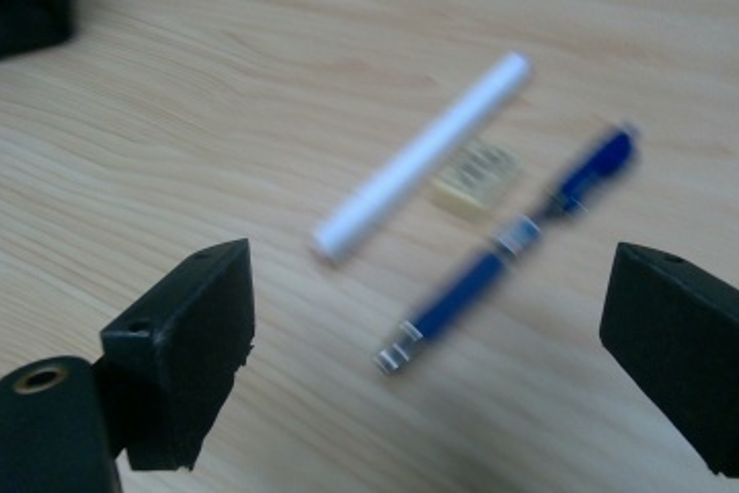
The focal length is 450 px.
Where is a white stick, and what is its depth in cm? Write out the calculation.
Pixel: (421, 155)
Edges: (408, 142), (434, 169)
Apparent span = sqrt((434 - 408)**2 + (169 - 142)**2) = 37 px
Actual span ~ 1.5 cm
Depth = focal length * actual span / apparent span = 450 * 1.5 / 37 = 18.2 cm
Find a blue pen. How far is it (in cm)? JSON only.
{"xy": [497, 259], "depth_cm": 15.3}
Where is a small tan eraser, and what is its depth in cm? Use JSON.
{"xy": [477, 177], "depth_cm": 17.2}
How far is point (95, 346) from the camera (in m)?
0.157
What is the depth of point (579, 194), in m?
0.172
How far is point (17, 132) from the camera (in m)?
0.233
